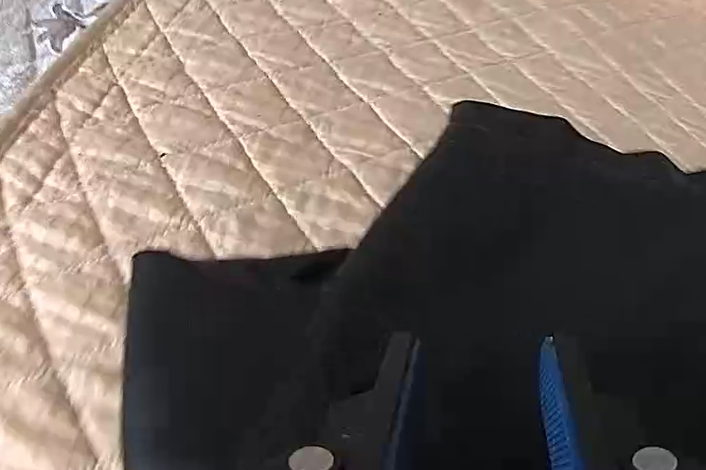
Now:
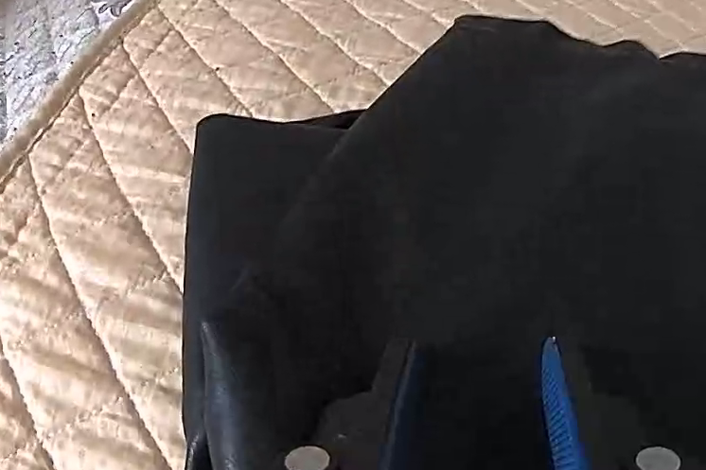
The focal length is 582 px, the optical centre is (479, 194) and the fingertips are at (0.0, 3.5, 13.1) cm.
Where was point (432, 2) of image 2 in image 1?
[426, 69]
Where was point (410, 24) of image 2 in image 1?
[398, 100]
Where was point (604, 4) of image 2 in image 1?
[618, 82]
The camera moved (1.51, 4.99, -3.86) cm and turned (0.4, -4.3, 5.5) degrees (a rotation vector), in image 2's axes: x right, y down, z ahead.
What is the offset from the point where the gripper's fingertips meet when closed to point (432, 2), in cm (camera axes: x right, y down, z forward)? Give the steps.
In image 1: (426, 69)
Lens distortion: too large to triangulate
Depth by eye ≈ 29.8 cm
Right of the camera ≈ -2.5 cm
Down from the camera ≈ -10.3 cm
From the fingertips = (right, down, depth) - fingertips = (-2.5, -10.3, 29.8) - (0.0, 3.5, 13.1) = (-2.5, -13.8, 16.7) cm
Between the fingers? no
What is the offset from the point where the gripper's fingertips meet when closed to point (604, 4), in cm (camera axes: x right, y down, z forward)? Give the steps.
In image 1: (618, 82)
Lens distortion: too large to triangulate
Depth by eye ≈ 33.6 cm
Right of the camera ≈ 7.6 cm
Down from the camera ≈ -11.6 cm
From the fingertips = (right, down, depth) - fingertips = (7.6, -11.6, 33.6) - (0.0, 3.5, 13.1) = (7.6, -15.1, 20.5) cm
Between the fingers? no
